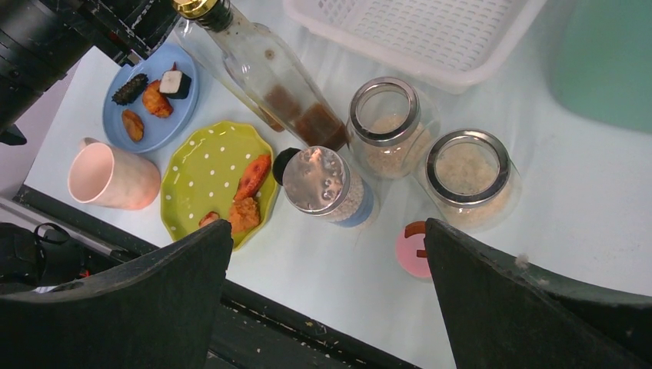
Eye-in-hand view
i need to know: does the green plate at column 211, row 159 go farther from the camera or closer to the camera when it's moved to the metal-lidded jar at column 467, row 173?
closer

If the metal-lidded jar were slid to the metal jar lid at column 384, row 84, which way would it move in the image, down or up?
up

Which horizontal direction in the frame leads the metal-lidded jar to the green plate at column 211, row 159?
left

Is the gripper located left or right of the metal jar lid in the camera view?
left

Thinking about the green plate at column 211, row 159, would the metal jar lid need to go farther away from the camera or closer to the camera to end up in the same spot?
farther

